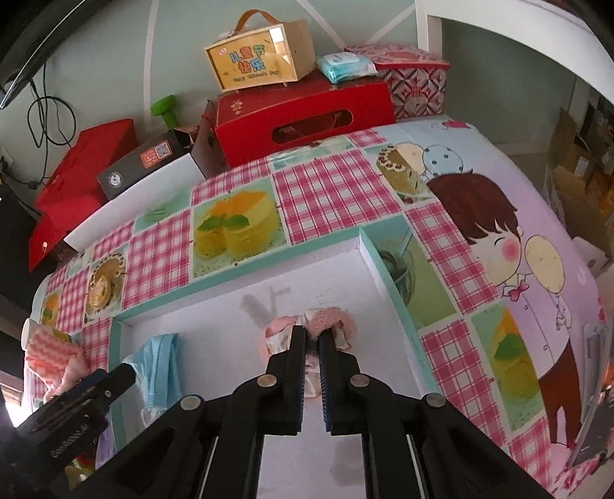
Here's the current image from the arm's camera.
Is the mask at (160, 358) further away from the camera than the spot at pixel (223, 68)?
nope
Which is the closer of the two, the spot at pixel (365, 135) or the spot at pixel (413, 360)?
It's the spot at pixel (413, 360).
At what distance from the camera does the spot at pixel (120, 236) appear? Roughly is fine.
I'd say 335 millimetres.
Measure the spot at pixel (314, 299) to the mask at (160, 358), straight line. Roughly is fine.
roughly 157 millimetres
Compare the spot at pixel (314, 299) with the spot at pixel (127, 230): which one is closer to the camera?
Should be the spot at pixel (314, 299).
